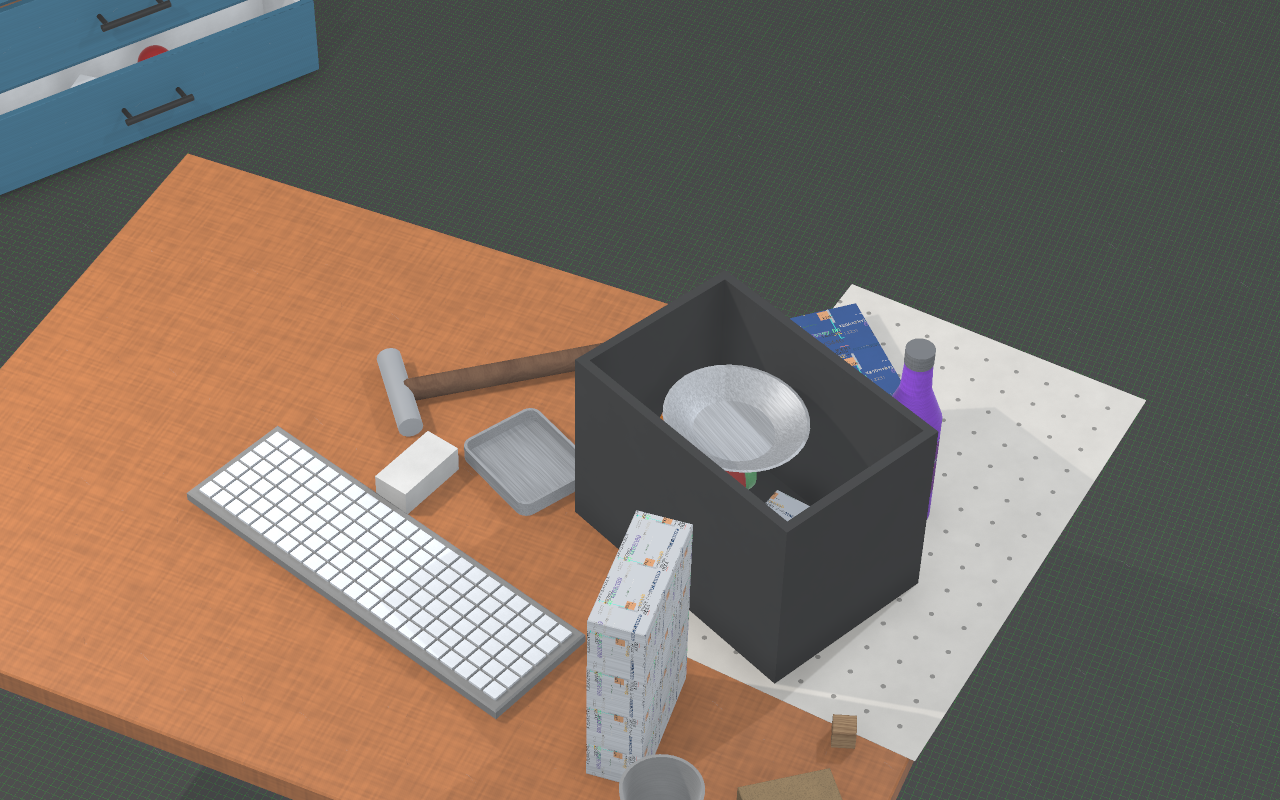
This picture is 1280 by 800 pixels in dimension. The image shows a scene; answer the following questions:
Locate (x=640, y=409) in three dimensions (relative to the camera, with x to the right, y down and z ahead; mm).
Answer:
(0, 9, 2660)

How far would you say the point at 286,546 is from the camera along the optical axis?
280.0cm

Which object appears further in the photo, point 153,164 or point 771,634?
point 153,164

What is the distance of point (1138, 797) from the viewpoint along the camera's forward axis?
11.230ft

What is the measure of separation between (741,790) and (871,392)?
407 mm

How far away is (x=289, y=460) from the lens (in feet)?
9.463

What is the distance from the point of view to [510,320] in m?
3.064

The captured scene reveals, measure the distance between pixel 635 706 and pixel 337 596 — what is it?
384mm

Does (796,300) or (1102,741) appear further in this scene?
(796,300)

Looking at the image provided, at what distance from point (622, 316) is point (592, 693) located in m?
0.645

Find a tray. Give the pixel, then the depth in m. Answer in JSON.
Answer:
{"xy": [524, 461], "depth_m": 2.908}

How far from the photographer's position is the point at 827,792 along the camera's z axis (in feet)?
8.463

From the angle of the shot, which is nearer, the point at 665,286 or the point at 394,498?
the point at 394,498

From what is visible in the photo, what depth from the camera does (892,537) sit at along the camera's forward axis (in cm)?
270.5

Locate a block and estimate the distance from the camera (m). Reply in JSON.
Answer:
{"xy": [417, 472], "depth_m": 2.856}

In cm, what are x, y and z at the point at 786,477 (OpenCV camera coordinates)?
(15.2, 8.1, 288.2)

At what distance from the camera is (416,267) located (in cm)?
312.2

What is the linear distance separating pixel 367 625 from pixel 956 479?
63.9 cm

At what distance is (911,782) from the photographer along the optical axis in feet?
11.264
